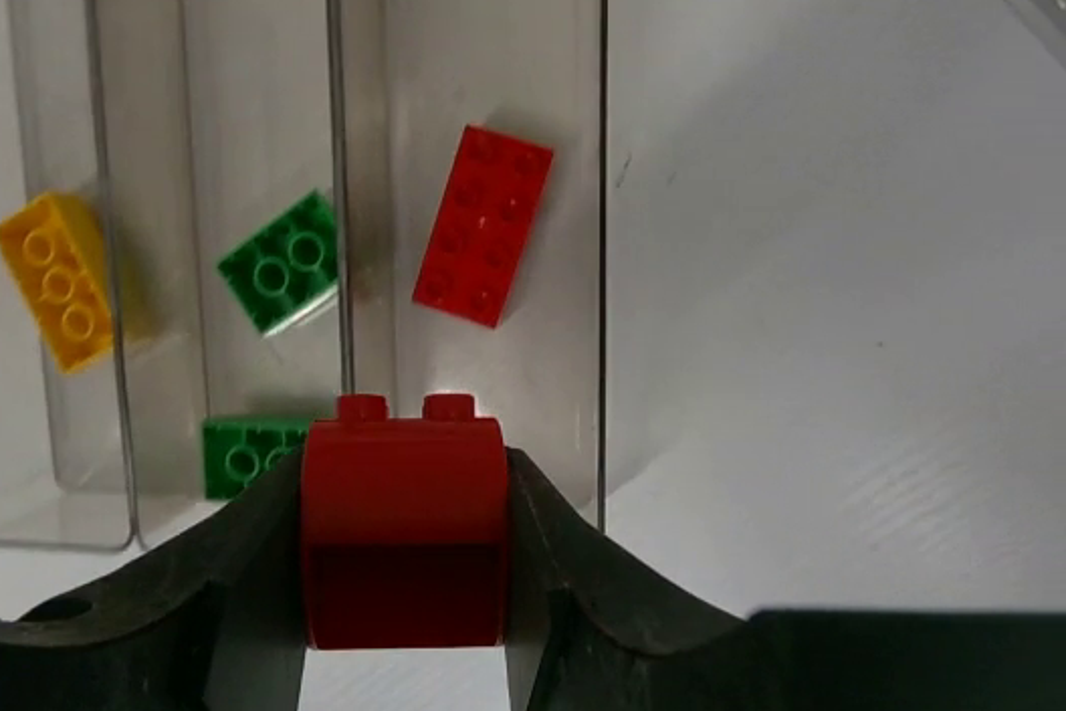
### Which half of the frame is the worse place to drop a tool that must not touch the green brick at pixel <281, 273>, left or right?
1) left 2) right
1) left

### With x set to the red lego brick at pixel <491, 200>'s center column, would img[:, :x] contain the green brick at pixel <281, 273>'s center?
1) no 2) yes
2) yes

